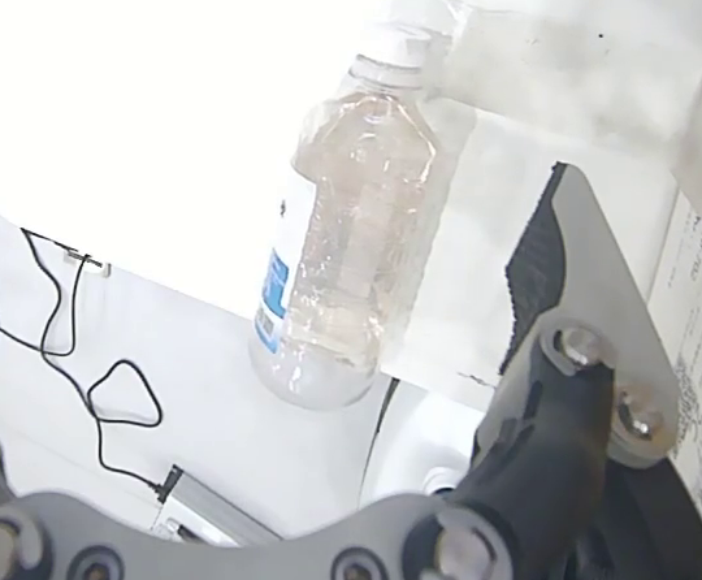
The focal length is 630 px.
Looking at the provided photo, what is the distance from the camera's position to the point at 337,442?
1227mm

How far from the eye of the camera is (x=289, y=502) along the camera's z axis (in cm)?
131.6

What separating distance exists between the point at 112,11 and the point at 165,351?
986 millimetres

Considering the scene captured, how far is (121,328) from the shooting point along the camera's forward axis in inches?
48.08

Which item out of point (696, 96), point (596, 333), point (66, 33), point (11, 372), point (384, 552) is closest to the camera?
point (384, 552)

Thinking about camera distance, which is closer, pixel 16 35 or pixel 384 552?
pixel 384 552

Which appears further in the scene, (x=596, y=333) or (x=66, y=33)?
(x=66, y=33)

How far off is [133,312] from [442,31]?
3.431ft

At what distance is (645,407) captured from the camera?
9.8 centimetres

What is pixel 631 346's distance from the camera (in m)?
0.104

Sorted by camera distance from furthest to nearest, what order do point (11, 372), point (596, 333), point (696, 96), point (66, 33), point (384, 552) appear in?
point (11, 372), point (66, 33), point (696, 96), point (596, 333), point (384, 552)

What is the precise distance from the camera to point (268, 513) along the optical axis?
134.4 centimetres

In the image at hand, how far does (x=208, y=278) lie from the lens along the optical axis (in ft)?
1.221

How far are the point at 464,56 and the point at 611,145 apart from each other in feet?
0.238

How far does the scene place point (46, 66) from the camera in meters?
0.329

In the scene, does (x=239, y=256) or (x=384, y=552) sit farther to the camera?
(x=239, y=256)

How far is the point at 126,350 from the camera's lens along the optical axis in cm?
124.2

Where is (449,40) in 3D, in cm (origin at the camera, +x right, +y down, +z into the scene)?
(4.6, -11.0, 27.4)

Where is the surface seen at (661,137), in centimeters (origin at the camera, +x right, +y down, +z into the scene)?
(13.0, -6.4, 27.7)

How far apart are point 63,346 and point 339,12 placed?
1193 millimetres

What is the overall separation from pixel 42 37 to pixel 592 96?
29.1 centimetres

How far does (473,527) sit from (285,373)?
0.796 ft

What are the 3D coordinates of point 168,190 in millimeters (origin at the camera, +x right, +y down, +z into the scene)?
(-104, -55, 349)
